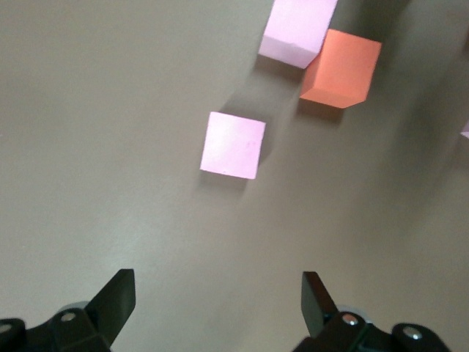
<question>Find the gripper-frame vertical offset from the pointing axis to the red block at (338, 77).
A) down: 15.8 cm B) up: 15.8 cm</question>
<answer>B</answer>
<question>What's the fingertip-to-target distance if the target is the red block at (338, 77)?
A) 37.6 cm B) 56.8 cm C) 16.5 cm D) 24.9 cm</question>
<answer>D</answer>
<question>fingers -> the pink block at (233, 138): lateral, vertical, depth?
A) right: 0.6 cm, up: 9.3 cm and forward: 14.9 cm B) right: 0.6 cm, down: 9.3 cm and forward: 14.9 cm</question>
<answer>A</answer>
